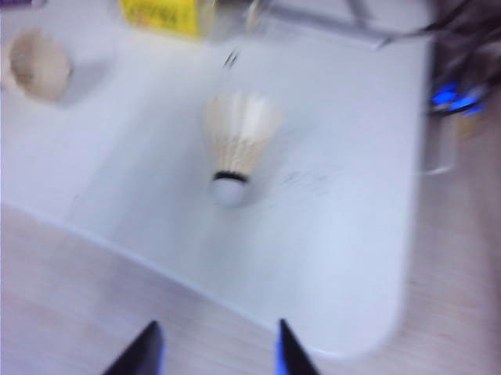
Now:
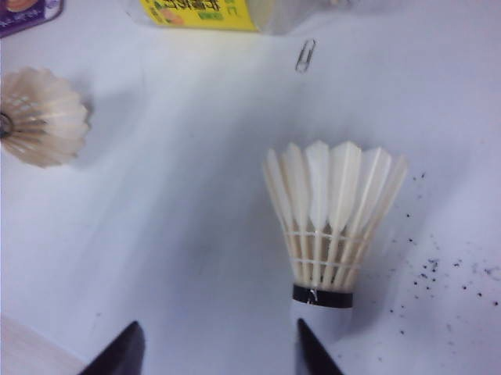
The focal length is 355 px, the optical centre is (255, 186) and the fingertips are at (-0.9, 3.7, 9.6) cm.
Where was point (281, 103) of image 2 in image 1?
[212, 85]
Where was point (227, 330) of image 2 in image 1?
[171, 203]
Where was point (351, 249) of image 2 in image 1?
[249, 151]
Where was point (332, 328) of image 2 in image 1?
[239, 193]
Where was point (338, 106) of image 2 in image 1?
[248, 90]
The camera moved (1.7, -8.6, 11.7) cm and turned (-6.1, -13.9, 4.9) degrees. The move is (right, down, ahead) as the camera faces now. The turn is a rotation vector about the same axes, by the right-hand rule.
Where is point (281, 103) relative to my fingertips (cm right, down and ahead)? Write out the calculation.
In image 1: (212, 85)
Lens distortion: small
Without the rotation = (212, 85) rotated by (6.1, 13.9, -4.9) degrees = (288, 43)
Disparity in y = 43 - 103 = -60 px
Pixels from centre = 43 - 186 = -143 px
Depth = (focal length * move down - pixels from centre * move ahead) / disparity = (355 * (-8.6) - (-143) * 11.7) / (-60) = (-3053 - (-1673.1)) / (-60) = -1379.9 / (-60) = 23.0 cm
Right of the camera = (x - centre x) * depth / focal length = (281 - 255) * 23.0 / 355 = 1.7 cm
Down from the camera = (y - centre y) * depth / focal length = (103 - 186) * 23.0 / 355 = -5.4 cm
From the fingertips = (right, down, depth) - fingertips = (1.7, -5.4, 23.0) - (-0.9, 3.7, 9.6) = (2.6, -9.1, 13.4) cm
Between the fingers? no
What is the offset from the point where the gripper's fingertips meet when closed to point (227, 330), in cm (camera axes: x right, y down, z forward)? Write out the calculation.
In image 1: (171, 203)
Lens distortion: small
Without the rotation = (171, 203) rotated by (6.1, 13.9, -4.9) degrees = (259, 168)
Disparity in y = 168 - 330 = -162 px
Pixels from centre = 168 - 186 = -18 px
Depth = (focal length * move down - pixels from centre * move ahead) / disparity = (355 * (-8.6) - (-18) * 11.7) / (-162) = (-3053 - (-210.6)) / (-162) = -2842.4 / (-162) = 17.5 cm
Right of the camera = (x - centre x) * depth / focal length = (227 - 255) * 17.5 / 355 = -1.4 cm
Down from the camera = (y - centre y) * depth / focal length = (330 - 186) * 17.5 / 355 = 7.1 cm
From the fingertips = (right, down, depth) - fingertips = (-1.4, 7.1, 17.5) - (-0.9, 3.7, 9.6) = (-0.5, 3.4, 7.9) cm
Between the fingers? no
